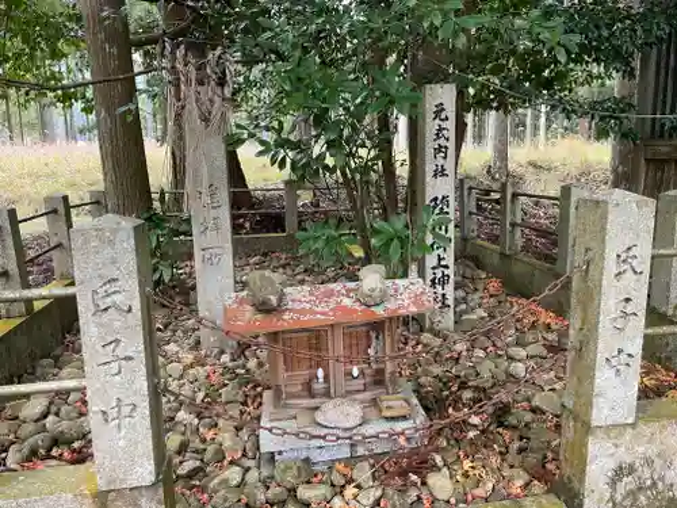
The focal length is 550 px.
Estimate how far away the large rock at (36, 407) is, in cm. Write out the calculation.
Endpoints: (20, 409), (48, 409)
Actual size: about 19.9 cm
Apparent size = 48 - 20 = 28 px
Distance = focal length * actual size / apparent size = 550 * 19.9 / 28 = 390.9 cm
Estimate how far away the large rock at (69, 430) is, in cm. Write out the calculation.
Endpoints: (50, 433), (88, 430)
Actual size: about 25.0 cm
Apparent size = sqrt((88 - 50)^2 + (433 - 430)^2) = 38 px
Distance = focal length * actual size / apparent size = 550 * 25.0 / 38 = 361.8 cm
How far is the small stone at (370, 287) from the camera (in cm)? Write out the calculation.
Endpoints: (372, 264), (372, 306)
Actual size: about 26.0 cm
Apparent size = 306 - 264 = 42 px
Distance = focal length * actual size / apparent size = 550 * 26.0 / 42 = 340.5 cm
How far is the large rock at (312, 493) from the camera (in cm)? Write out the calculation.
Endpoints: (296, 494), (334, 492)
Actual size: about 20.8 cm
Apparent size = sqrt((334 - 296)^2 + (494 - 492)^2) = 38 px
Distance = focal length * actual size / apparent size = 550 * 20.8 / 38 = 301.1 cm
